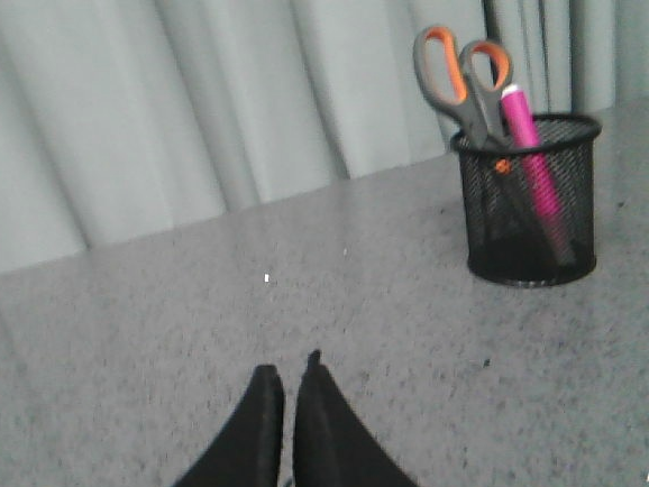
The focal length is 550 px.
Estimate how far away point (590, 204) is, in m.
0.354
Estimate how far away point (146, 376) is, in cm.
35.1
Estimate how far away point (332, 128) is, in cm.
65.2
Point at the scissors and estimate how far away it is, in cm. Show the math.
Location: (473, 109)
Edge pixels: (419, 85), (502, 90)
Span in the image = √((502 − 419)² + (90 − 85)²) = 83 px
Real span ≈ 5.9 cm
Depth = focal length × real span / span in the image = 550 × 5.9 / 83 = 39.1 cm
